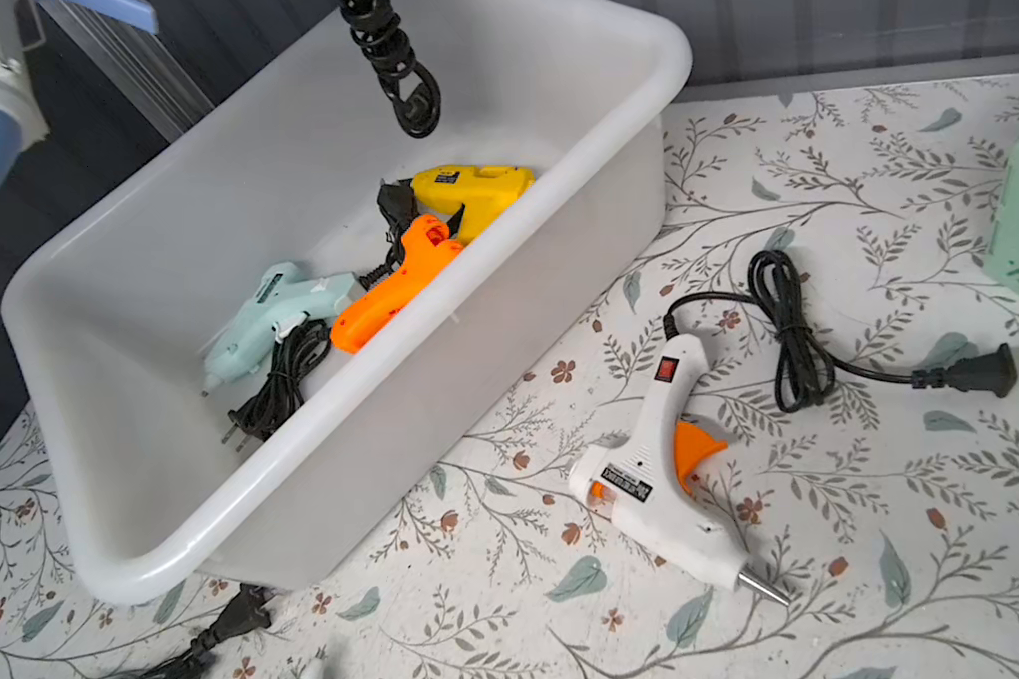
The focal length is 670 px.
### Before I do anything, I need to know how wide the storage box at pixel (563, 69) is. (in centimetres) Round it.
40

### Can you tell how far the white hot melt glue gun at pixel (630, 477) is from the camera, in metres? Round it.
0.36

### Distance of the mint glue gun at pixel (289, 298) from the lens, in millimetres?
522

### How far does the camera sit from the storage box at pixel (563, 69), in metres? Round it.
0.47

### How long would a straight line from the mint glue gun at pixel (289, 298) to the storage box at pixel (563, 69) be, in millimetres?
263

